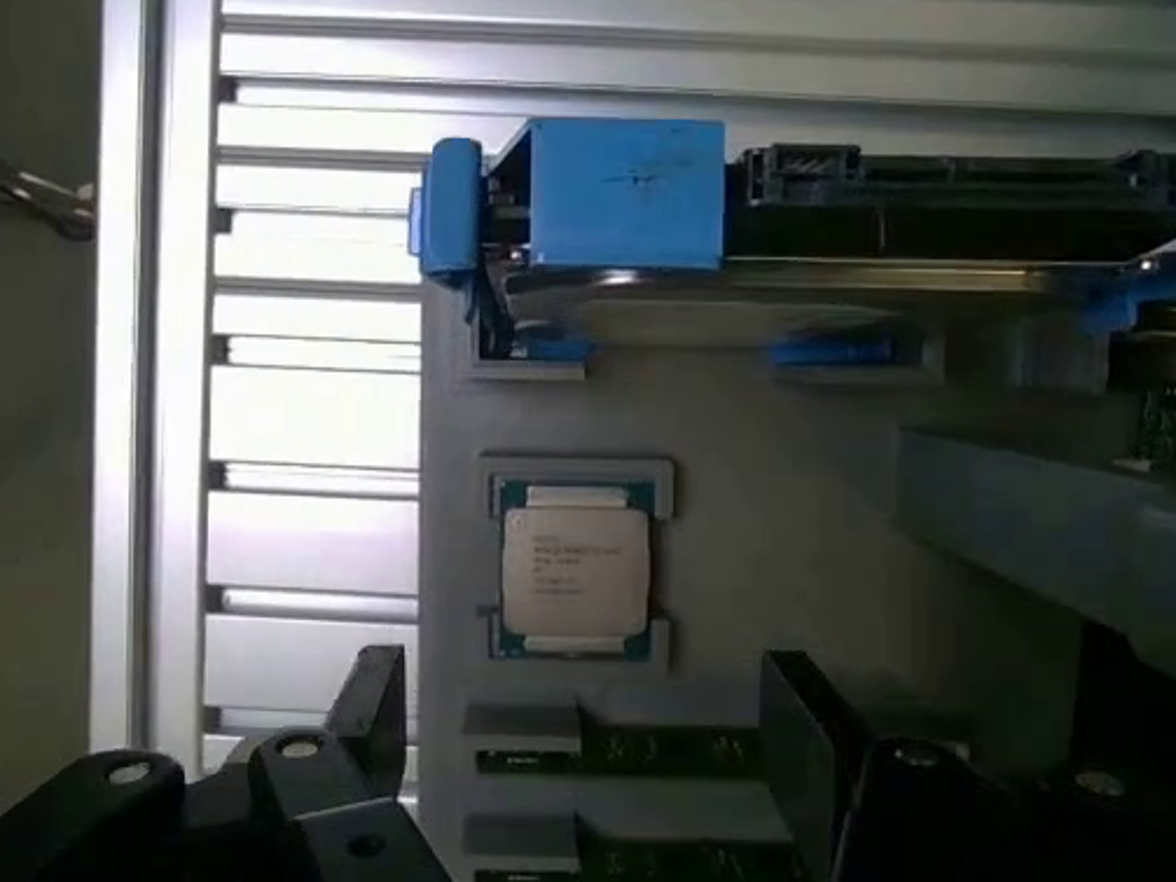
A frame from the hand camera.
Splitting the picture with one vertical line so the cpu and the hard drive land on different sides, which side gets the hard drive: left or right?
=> Right
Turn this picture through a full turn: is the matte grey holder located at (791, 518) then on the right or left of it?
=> Right
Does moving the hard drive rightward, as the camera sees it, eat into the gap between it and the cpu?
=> No
